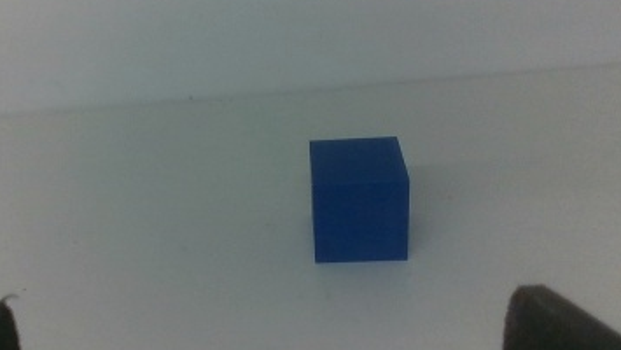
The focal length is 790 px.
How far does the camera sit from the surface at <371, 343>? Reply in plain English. I'd estimate 37.9 centimetres.
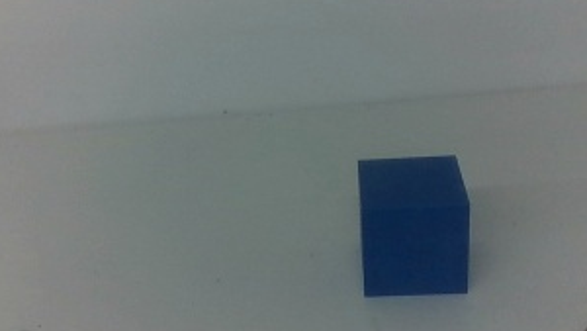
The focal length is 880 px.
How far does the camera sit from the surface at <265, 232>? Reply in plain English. I'd estimate 49.5 centimetres.
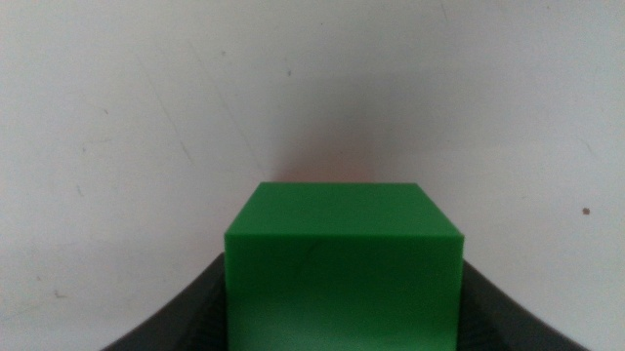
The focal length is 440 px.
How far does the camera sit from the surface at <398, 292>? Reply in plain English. I'd estimate 9.0 centimetres.
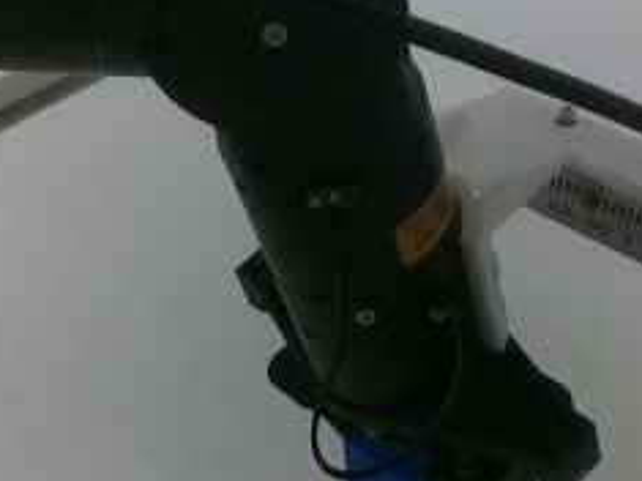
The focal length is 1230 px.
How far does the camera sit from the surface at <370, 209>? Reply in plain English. I'd estimate 29.9 centimetres.
